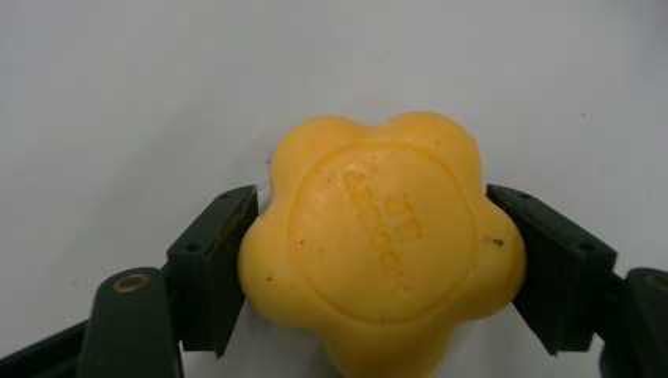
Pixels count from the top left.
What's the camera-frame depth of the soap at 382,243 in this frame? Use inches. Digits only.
2.5
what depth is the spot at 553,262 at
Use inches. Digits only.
2.7
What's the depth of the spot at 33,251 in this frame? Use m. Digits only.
0.106
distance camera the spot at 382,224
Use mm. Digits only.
65
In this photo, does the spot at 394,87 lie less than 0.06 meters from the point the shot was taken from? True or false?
False.
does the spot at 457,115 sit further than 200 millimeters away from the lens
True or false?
False.
